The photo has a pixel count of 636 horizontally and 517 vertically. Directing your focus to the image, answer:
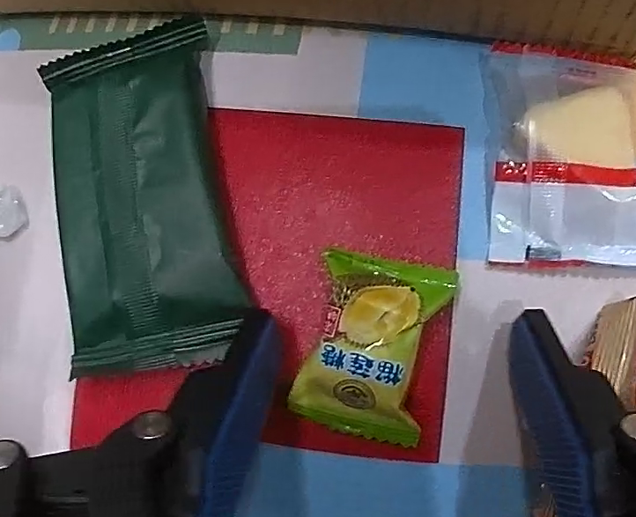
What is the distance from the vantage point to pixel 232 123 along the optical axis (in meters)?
0.148

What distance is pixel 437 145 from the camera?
0.138m

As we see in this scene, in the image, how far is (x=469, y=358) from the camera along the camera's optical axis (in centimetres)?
12.7

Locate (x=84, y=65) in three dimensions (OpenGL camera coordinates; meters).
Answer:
(-0.071, 0.054, -0.144)

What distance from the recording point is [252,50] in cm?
15.1

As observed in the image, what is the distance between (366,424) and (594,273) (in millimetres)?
68

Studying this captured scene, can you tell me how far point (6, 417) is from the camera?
0.463ft

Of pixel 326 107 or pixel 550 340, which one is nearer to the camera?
pixel 550 340

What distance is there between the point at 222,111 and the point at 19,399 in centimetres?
10.6

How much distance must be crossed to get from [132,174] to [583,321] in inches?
4.82

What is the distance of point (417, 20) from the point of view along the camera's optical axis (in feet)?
0.437

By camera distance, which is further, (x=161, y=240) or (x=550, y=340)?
(x=161, y=240)

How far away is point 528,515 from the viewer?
117 millimetres

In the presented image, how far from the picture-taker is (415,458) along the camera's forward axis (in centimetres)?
12.4

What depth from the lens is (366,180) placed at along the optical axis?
139 millimetres

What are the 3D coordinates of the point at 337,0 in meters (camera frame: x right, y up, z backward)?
(0.004, 0.067, -0.131)

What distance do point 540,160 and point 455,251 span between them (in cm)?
3.1

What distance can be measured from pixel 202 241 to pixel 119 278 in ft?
0.082

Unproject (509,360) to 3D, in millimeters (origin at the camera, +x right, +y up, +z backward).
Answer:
(44, -25, -120)

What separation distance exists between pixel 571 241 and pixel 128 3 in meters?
0.145

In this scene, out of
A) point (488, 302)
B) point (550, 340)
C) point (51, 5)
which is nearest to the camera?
point (550, 340)

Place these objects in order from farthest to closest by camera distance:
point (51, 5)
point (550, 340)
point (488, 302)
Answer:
point (51, 5) > point (488, 302) > point (550, 340)

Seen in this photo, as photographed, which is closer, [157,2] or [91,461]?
[91,461]
